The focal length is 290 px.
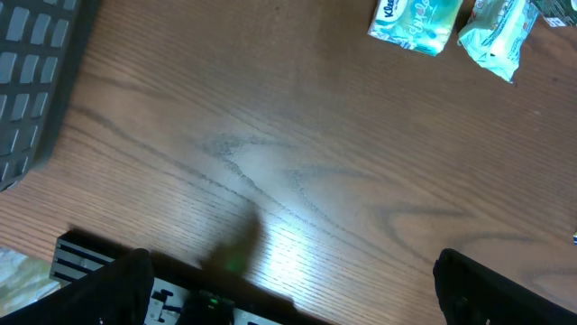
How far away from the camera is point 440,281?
0.090 m

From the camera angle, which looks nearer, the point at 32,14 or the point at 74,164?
the point at 32,14

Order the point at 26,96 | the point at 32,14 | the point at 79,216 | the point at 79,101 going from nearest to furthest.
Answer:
the point at 32,14 → the point at 26,96 → the point at 79,101 → the point at 79,216

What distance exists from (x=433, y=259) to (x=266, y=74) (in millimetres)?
293

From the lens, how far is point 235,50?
12.26 inches

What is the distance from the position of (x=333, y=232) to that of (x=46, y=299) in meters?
0.308

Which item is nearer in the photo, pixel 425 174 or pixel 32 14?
pixel 32 14

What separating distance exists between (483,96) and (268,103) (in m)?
0.233

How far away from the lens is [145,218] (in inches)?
13.89

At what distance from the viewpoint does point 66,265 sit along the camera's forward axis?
1.144 ft

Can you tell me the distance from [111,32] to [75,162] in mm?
154

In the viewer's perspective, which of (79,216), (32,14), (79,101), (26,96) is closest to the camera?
(32,14)

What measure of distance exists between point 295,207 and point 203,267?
14.0cm

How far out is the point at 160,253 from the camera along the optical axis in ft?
1.187

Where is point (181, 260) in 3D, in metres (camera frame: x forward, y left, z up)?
(0.363, 0.134, -0.121)

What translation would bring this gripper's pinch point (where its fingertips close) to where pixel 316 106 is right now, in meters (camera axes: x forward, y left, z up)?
(0.225, -0.031, 0.096)

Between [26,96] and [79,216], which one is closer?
[26,96]

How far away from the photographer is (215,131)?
329 mm

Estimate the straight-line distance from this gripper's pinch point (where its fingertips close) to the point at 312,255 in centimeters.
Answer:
27.4

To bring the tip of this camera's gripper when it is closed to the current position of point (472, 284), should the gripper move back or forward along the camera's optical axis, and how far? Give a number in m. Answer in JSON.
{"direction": "back", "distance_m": 0.022}

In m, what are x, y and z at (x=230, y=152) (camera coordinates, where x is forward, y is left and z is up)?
(0.333, 0.068, 0.013)

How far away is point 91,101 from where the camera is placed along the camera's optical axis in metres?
0.327

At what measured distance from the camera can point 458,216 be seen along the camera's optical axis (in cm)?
34.1

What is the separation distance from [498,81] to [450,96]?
0.170 feet

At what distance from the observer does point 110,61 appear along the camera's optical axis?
0.318 meters

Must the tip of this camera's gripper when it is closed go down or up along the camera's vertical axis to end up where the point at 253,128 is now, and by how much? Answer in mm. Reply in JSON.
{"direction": "up", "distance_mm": 72}

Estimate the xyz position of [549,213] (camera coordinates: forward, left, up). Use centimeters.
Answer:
(33.7, -30.2, -5.8)
